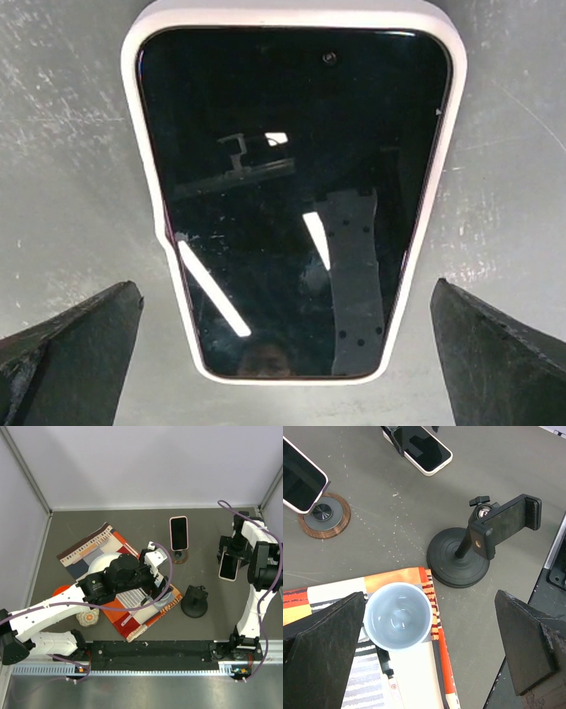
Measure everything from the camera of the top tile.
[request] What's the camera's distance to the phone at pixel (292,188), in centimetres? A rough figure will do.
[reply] 13 centimetres
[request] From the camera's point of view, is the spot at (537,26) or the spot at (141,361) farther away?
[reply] The spot at (141,361)
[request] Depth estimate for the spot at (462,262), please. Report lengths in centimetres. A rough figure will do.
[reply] 17 centimetres
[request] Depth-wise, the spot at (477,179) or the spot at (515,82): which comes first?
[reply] The spot at (515,82)
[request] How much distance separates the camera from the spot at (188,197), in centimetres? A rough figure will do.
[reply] 13 centimetres
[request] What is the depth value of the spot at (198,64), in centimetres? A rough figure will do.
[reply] 11 centimetres
